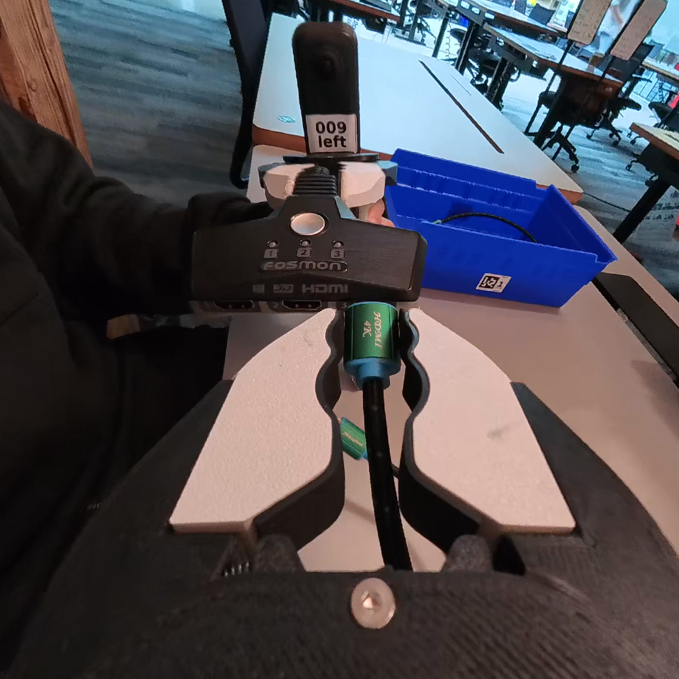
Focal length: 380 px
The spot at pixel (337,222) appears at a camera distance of 0.159 m.
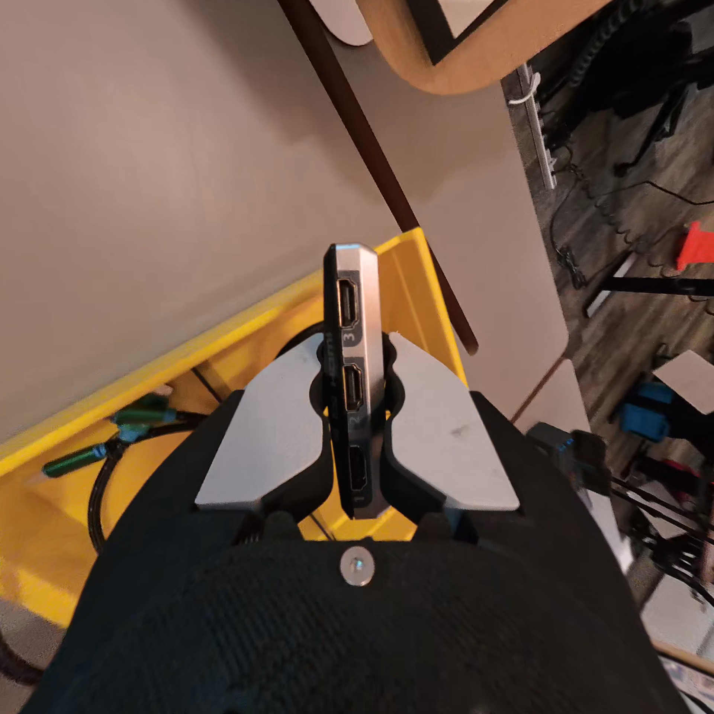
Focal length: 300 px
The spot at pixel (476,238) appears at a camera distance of 0.333 m.
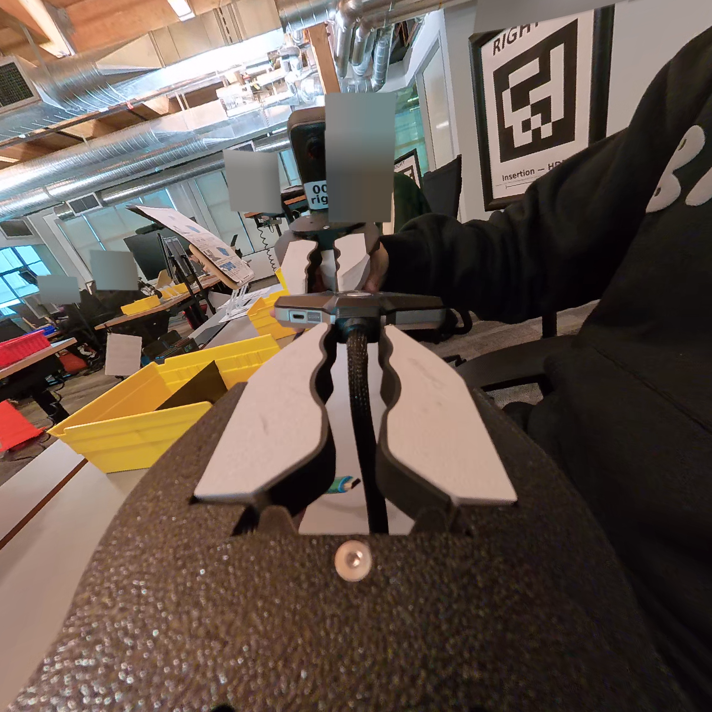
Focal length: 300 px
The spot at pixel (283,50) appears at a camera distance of 3.156 m.
